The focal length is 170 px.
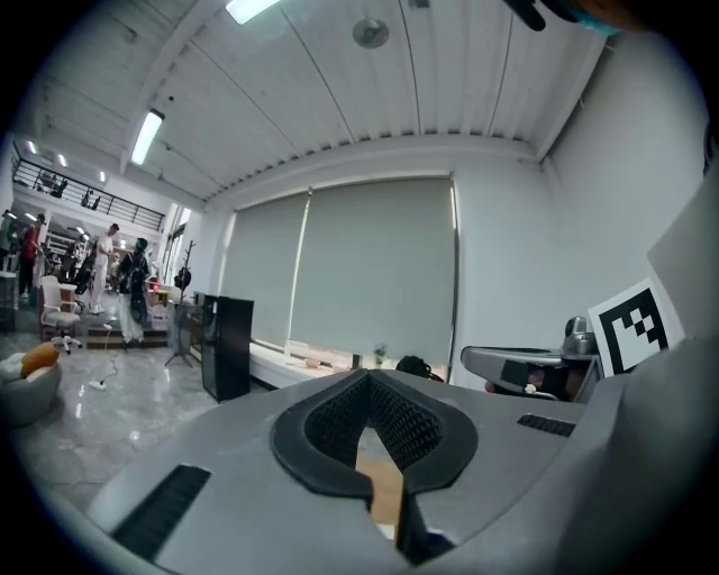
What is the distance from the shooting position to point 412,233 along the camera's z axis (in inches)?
61.68

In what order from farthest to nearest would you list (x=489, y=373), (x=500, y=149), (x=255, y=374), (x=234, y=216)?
(x=234, y=216) > (x=255, y=374) > (x=500, y=149) > (x=489, y=373)

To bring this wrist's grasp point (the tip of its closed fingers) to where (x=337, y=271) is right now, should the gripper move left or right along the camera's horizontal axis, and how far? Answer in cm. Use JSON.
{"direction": "left", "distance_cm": 28.7}

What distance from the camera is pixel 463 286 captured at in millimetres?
1314

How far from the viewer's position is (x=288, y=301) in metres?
1.917

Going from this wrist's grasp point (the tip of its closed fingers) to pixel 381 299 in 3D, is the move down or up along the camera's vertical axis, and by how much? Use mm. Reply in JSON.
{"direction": "down", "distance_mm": 77}

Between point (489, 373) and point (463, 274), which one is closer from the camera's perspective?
point (489, 373)

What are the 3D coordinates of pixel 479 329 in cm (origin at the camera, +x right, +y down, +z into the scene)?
(93.0, 35.8, 120.4)

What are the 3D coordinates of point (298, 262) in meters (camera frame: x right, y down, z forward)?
(-0.784, -0.278, 1.936)

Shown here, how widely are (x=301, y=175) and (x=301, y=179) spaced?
0.158ft

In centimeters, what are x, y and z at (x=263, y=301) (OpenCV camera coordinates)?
(-133.0, 21.3, 204.9)

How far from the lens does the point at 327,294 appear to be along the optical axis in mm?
1763

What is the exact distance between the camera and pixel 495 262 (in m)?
1.200

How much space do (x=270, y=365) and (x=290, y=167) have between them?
7.924 feet

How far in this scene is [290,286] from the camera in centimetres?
193.3

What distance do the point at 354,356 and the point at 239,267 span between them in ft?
7.185

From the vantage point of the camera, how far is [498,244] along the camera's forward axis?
3.941ft

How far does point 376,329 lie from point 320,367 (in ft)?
2.459

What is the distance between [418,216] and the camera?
1567 millimetres

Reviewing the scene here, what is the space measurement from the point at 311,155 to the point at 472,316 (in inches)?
96.56

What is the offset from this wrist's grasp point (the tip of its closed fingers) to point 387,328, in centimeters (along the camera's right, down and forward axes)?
(20.3, 34.6, 142.9)

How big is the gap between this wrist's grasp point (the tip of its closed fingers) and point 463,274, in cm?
148.1

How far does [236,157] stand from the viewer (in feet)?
5.425

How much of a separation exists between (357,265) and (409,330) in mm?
802

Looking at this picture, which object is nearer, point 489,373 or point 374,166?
point 489,373

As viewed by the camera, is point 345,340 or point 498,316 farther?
point 345,340

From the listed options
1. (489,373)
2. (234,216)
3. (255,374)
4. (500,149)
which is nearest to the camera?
(489,373)
